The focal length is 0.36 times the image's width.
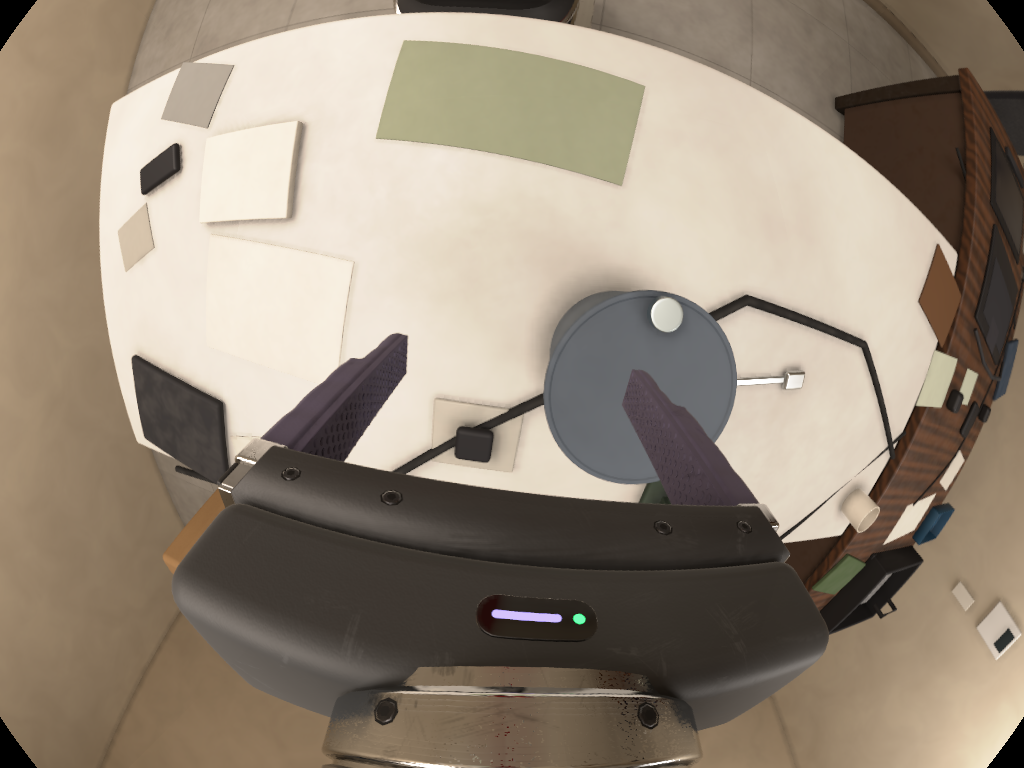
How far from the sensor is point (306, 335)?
0.515 metres

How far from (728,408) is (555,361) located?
0.632ft

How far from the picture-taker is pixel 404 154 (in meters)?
0.413

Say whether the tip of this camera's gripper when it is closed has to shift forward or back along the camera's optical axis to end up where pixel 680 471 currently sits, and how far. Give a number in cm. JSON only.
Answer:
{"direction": "back", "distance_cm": 7.6}

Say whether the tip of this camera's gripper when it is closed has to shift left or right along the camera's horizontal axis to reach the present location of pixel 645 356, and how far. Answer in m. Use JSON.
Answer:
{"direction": "right", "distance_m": 0.123}

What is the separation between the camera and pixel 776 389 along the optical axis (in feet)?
1.790

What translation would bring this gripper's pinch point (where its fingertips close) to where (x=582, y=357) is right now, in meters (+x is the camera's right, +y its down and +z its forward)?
(0.062, -0.017, 0.131)

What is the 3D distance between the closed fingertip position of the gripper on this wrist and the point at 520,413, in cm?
34.9

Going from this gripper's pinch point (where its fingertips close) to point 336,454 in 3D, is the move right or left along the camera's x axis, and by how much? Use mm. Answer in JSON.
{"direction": "left", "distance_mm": 66}

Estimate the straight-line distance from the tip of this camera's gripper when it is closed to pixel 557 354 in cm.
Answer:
13.7

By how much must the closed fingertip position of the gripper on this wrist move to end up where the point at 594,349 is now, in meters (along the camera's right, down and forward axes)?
(0.073, -0.025, 0.127)

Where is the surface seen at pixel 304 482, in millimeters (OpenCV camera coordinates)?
(-44, 21, 68)

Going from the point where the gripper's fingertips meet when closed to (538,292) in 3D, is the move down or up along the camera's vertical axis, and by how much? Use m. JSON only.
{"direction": "up", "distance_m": 0.117}

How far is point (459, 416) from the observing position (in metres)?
0.563

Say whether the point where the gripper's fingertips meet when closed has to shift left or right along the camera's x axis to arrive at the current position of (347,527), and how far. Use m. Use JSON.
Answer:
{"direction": "left", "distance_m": 0.034}

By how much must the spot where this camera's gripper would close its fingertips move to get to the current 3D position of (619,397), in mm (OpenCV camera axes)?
(101, 21, 139)

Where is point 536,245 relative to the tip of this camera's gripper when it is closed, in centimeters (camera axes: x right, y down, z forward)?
(2.9, -17.7, 25.7)

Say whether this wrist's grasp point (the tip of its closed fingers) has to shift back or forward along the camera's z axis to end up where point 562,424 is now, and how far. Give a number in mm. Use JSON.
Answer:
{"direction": "forward", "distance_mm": 152}

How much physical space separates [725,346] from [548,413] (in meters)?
0.191

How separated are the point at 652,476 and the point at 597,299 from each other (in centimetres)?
20.4
